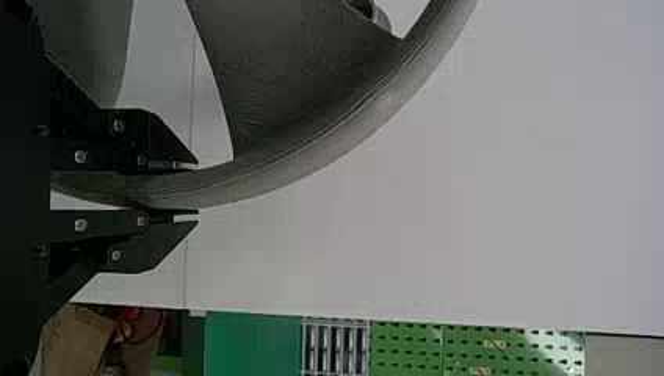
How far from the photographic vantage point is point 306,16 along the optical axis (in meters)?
0.139

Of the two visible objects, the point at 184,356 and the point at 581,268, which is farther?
the point at 184,356

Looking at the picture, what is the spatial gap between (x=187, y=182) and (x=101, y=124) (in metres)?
0.034

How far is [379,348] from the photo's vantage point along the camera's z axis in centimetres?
121.5

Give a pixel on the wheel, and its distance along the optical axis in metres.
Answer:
[313,148], 0.118 metres

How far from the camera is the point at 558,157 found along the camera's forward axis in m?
0.369

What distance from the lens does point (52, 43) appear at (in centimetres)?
15.5

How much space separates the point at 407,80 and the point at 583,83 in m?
0.363

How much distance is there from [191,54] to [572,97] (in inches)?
17.30

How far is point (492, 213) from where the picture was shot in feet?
1.228

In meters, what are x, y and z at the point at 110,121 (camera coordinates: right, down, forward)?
(-0.077, -0.024, 0.116)

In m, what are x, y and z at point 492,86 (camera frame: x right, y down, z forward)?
(0.177, -0.116, 0.375)

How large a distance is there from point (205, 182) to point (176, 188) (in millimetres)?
12

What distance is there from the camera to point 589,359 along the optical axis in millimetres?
1223

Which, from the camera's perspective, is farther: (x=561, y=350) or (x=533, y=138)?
(x=561, y=350)

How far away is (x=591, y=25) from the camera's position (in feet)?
1.203

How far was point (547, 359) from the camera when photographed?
1179mm
